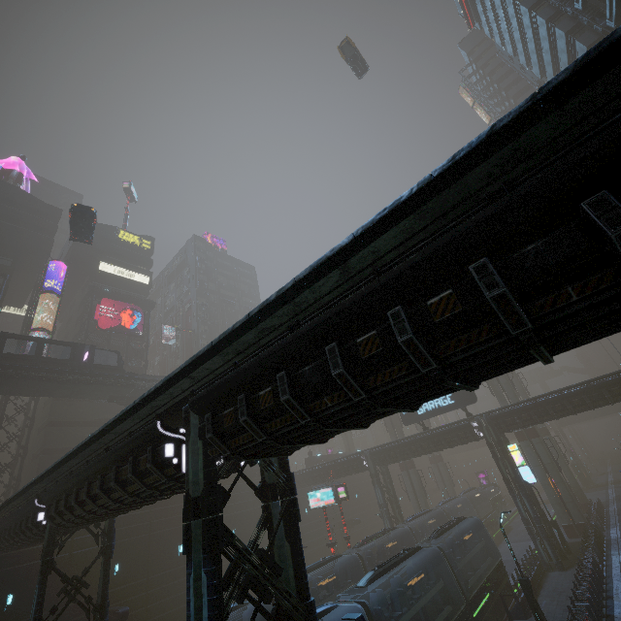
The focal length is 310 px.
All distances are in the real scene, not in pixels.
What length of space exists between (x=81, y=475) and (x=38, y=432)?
116 feet

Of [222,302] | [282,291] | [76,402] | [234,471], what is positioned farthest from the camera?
[222,302]

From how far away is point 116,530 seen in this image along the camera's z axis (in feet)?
88.0

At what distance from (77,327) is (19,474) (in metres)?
19.5

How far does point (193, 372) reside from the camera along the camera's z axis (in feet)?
24.6

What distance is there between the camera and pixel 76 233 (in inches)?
1046

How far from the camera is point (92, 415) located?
127ft

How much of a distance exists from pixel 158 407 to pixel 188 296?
56082 millimetres

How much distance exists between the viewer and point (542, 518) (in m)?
27.2

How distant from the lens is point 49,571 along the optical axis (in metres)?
14.2

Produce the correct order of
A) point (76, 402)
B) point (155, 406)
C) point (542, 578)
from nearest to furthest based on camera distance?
1. point (155, 406)
2. point (542, 578)
3. point (76, 402)

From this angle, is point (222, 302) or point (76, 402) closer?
point (76, 402)

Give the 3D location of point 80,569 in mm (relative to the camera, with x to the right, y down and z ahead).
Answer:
(-18010, 20209, 24266)

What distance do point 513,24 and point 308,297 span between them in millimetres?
49330

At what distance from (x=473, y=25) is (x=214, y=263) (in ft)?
197

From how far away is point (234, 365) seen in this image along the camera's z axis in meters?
7.22

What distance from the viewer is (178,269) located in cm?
7025

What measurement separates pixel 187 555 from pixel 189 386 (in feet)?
13.1

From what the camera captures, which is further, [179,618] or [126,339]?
[126,339]

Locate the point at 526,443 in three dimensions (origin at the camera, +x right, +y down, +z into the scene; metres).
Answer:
(24.14, 14.92, 34.72)

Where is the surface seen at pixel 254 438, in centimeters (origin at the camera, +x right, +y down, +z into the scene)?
(-125, 287, 697)

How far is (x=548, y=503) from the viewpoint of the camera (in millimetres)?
55844

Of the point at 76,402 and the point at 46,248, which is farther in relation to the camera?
the point at 46,248
